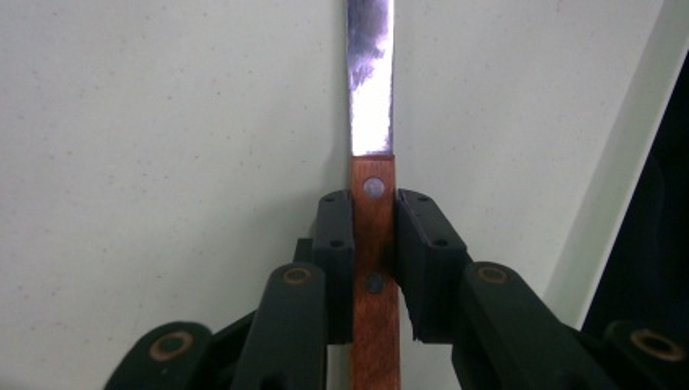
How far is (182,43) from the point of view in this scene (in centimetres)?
10.4

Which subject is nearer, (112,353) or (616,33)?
(112,353)

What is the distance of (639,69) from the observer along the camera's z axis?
0.551 ft

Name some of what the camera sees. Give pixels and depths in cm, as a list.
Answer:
- knife (374, 244): 9.4 cm

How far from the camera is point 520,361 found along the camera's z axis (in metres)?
0.048

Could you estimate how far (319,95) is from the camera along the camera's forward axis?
11.7 cm

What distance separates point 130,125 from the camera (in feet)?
0.327

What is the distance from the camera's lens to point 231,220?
109mm

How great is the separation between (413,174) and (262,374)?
3.75 inches

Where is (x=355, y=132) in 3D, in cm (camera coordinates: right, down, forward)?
(0.3, -1.7, 9.5)

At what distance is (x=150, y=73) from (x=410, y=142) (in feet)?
0.281

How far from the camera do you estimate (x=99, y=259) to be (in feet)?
0.321

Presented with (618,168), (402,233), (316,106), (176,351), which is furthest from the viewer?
(618,168)

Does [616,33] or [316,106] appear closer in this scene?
[316,106]

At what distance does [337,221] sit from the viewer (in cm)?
8.1

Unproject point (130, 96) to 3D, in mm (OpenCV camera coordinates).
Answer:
(-61, -28, 100)

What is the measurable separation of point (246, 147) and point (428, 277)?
6.9 cm

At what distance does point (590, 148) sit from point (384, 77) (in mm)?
118
